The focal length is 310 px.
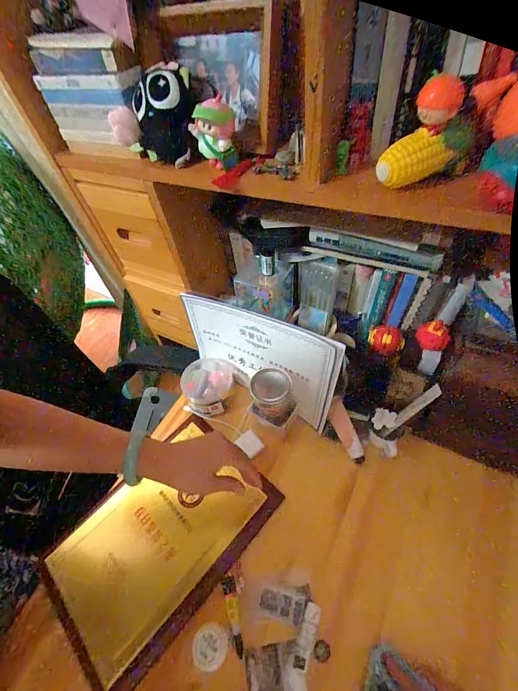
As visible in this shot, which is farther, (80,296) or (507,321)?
(80,296)

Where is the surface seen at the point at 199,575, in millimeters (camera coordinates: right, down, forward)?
(-87, 335, 459)

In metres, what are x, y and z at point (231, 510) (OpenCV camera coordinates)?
(-0.044, 0.263, 0.501)

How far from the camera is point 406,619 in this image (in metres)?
0.417

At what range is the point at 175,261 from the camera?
0.573m

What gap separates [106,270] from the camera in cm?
125.6

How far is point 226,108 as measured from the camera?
0.374m

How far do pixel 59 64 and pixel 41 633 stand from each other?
0.785 metres

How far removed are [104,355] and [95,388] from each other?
1087 millimetres

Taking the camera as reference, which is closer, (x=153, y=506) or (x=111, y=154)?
(x=111, y=154)

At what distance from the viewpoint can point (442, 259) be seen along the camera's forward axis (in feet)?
1.522

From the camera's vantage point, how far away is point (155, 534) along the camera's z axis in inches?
19.57

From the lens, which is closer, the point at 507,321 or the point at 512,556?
the point at 507,321

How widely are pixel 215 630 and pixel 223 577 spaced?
89 millimetres

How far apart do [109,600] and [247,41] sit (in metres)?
0.716

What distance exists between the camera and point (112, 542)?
49.3 cm

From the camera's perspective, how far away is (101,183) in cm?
49.8

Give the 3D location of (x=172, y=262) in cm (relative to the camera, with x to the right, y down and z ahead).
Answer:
(-15.9, -15.2, 57.9)

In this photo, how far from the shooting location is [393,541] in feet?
1.564

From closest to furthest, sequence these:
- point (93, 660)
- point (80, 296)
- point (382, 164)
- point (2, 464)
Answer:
point (382, 164) → point (2, 464) → point (93, 660) → point (80, 296)

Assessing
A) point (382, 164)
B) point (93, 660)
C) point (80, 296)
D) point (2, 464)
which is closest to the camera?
point (382, 164)

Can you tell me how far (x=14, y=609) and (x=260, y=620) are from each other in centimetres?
34.7

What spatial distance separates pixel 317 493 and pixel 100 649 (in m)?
0.363
